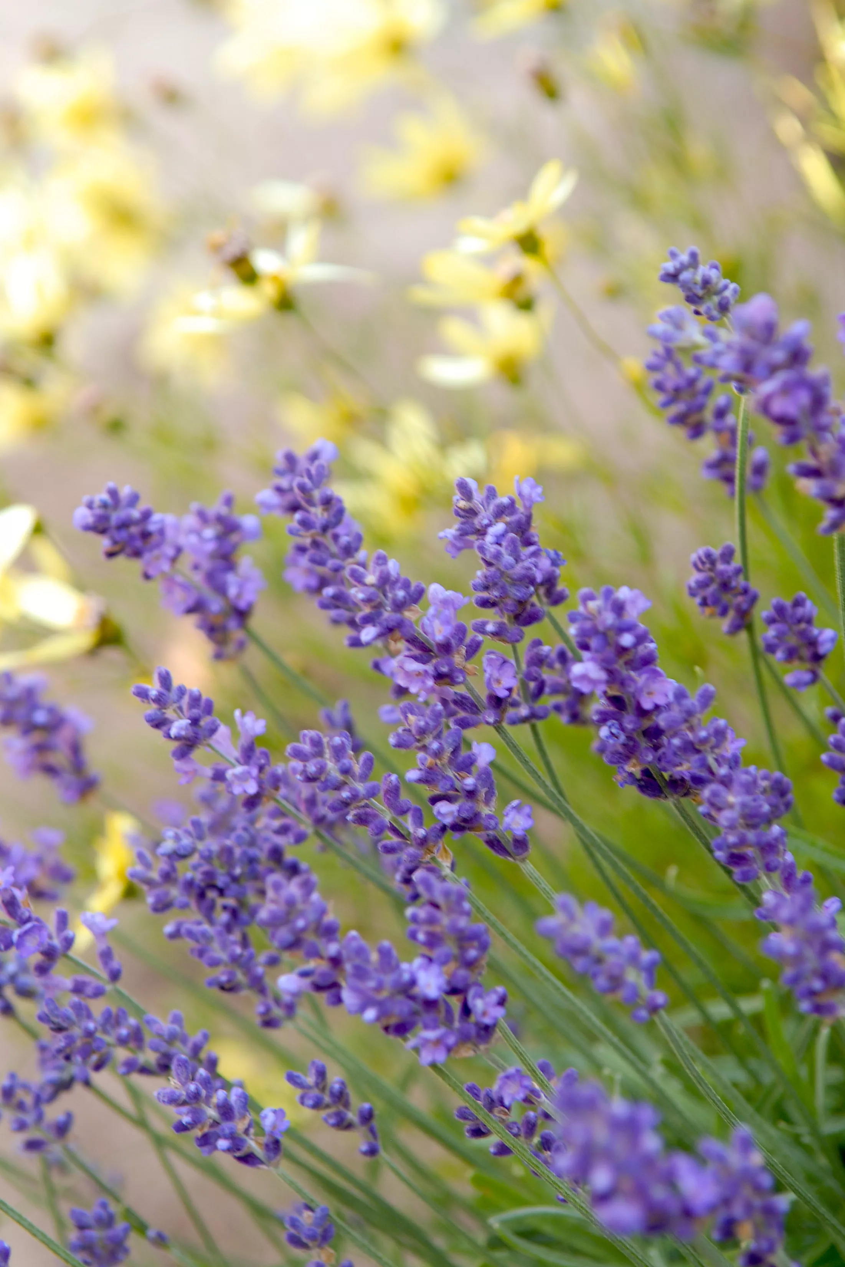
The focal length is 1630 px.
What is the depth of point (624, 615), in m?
0.246
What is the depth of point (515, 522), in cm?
25.7
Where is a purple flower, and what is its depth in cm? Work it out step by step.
Pixel: (185, 547)
Endpoints: (96, 494), (251, 608)
Size in pixels = sqrt((251 - 96)^2 + (608 - 494)^2) = 192 px
True size ≈ 3.7 cm
Distance from the camera = focal length * true size / size in pixels = 1630 * 3.7 / 192 = 31.4 cm
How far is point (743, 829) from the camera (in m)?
0.239
